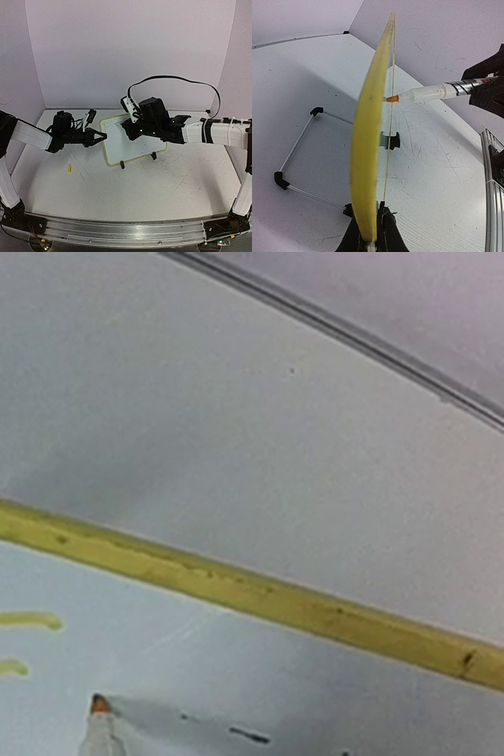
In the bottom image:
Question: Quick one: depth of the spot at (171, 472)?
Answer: 43 cm

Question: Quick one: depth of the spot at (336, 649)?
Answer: 13 cm

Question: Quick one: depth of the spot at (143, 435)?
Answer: 45 cm

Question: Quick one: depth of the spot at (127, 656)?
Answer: 14 cm

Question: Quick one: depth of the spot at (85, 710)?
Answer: 15 cm

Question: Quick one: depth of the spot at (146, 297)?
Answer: 54 cm

